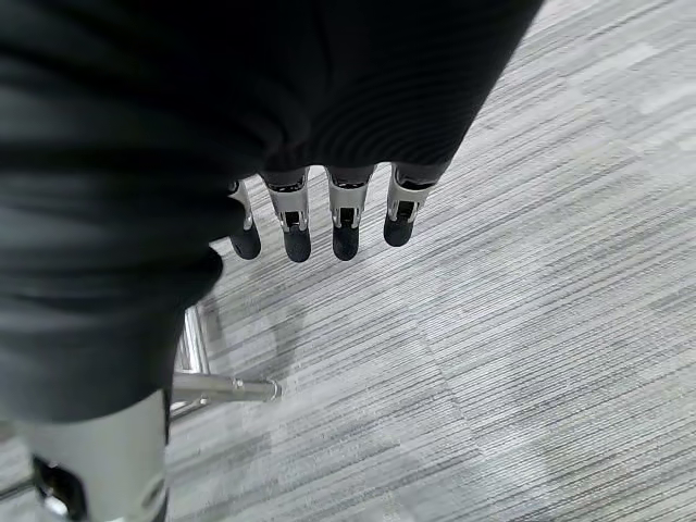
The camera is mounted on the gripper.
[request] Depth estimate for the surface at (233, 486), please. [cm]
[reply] 70.8 cm
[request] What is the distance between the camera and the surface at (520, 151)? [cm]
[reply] 62.0 cm
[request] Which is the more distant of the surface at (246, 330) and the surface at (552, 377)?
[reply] The surface at (246, 330)
